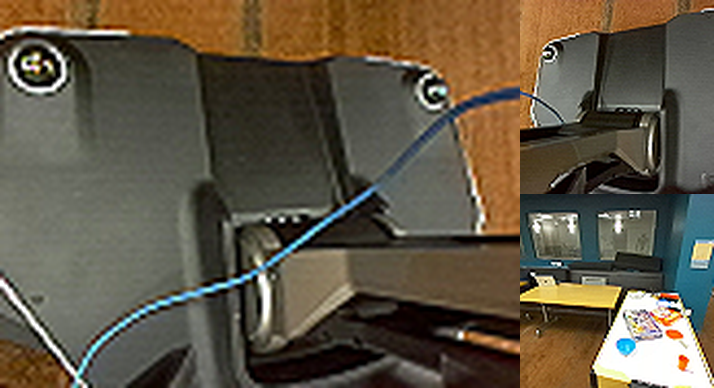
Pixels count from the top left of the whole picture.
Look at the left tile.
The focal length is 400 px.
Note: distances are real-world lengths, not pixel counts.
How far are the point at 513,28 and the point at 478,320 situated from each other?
121.2 centimetres

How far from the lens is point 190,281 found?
419mm

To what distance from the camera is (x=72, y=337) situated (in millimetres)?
377

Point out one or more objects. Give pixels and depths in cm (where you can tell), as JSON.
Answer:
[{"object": "thin blue cable", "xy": [216, 285]}, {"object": "dark grey plate", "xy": [106, 211], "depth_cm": 41.3}]

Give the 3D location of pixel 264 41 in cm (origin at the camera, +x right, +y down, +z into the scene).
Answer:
(0.9, -32.3, 83.9)

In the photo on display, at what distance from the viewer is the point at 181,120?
45.6 cm

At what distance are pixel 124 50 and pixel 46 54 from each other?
82 millimetres

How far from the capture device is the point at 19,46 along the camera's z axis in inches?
15.61

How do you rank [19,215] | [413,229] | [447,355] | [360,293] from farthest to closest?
[413,229] → [19,215] → [360,293] → [447,355]

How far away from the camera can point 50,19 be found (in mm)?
678

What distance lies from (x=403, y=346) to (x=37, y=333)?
0.32m

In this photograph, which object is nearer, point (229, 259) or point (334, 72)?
point (229, 259)

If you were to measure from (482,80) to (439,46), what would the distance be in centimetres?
16.8

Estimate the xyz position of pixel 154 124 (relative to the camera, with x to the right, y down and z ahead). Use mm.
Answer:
(-118, -79, 446)

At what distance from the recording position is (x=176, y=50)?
1.532ft

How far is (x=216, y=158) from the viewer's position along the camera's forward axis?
0.49m

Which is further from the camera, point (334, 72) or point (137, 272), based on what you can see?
point (334, 72)

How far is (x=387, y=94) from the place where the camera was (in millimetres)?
582
